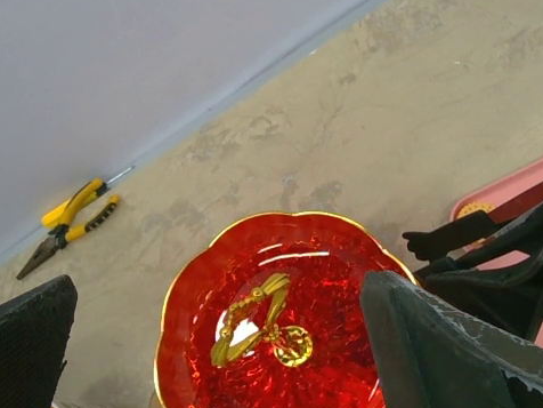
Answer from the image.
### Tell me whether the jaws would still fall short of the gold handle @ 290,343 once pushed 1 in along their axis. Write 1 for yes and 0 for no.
1

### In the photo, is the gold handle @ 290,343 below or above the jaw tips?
Below.

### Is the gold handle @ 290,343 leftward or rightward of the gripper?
Right.

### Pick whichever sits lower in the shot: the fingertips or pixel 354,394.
Pixel 354,394.

